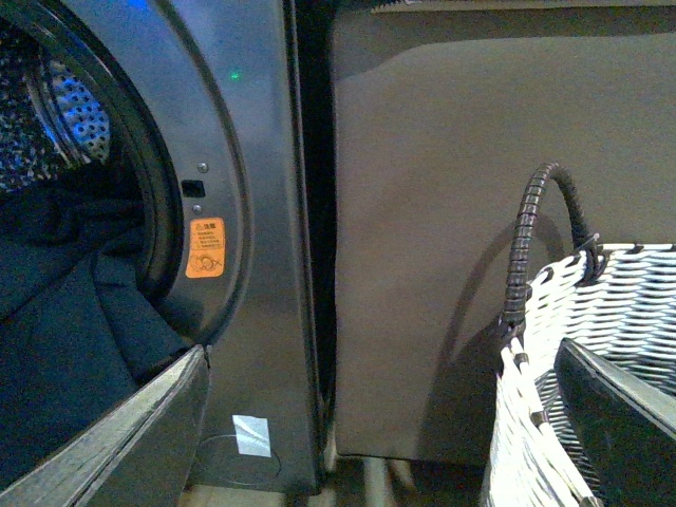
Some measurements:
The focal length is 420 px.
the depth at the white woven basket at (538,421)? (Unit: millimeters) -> ~188 mm.
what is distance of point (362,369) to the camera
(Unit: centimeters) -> ~46.1 cm.
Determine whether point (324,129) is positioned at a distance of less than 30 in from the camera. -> Yes.
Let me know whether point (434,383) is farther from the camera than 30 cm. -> Yes.
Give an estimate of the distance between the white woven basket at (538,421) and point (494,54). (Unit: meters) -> ~0.239 m.
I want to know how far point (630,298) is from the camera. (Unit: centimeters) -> ~36.2 cm.
